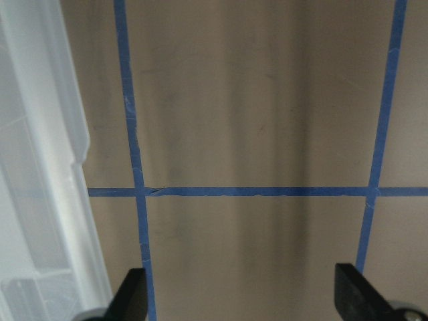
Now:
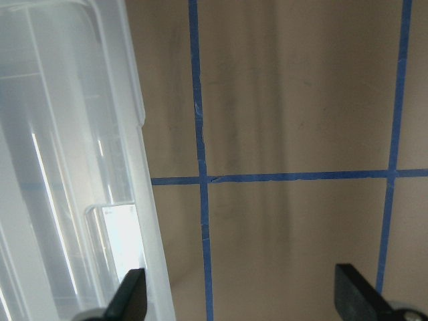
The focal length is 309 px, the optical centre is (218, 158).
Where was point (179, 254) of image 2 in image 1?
[115, 276]
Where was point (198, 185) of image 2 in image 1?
[134, 198]
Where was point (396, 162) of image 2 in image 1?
[379, 178]
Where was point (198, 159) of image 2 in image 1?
[133, 167]
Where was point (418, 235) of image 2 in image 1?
[399, 263]
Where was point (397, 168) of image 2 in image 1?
[379, 185]
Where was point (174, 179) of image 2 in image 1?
[104, 190]
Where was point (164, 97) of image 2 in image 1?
[85, 88]
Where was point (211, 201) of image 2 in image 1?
[151, 218]
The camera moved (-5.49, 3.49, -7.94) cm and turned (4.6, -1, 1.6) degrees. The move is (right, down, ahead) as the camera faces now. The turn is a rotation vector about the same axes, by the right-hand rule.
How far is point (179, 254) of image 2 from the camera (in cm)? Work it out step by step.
Match in image 1: (115, 276)
Lens distortion: small
With the camera's turn undone = (115, 276) rotated by (-4.6, 1, -1.6) degrees = (121, 308)
Shift in x = 121 - 179 = -58 px
Pixels from centre = 121 - 218 = -97 px
Depth = (focal length · move right - pixels from centre · move ahead) / shift = (309 · (-5.49) - (-97) · (-7.94)) / (-58) = (-1696.41 - 770.18) / (-58) = -2466.59 / (-58) = 42.5 cm
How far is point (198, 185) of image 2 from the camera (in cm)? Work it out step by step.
Match in image 1: (134, 198)
Lens distortion: small
With the camera's turn undone = (134, 198) rotated by (-4.6, 1, -1.6) degrees = (140, 226)
Shift in x = 140 - 198 = -58 px
Pixels from centre = 140 - 218 = -78 px
Depth = (focal length · move right - pixels from centre · move ahead) / shift = (309 · (-5.49) - (-78) · (-7.94)) / (-58) = (-1696.41 - 619.32) / (-58) = -2315.73 / (-58) = 39.9 cm
